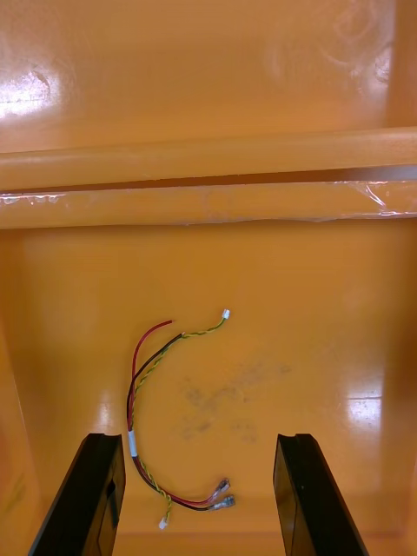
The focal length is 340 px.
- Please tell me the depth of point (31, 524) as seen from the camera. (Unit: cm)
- approx. 27.1 cm
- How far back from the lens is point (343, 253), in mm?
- approx. 217 mm
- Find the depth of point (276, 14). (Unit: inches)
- approx. 7.1 in
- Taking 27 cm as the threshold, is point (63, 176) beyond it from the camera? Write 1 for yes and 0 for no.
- 0
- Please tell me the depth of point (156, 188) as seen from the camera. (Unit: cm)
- approx. 14.5 cm
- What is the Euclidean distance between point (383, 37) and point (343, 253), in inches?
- approx. 4.7 in
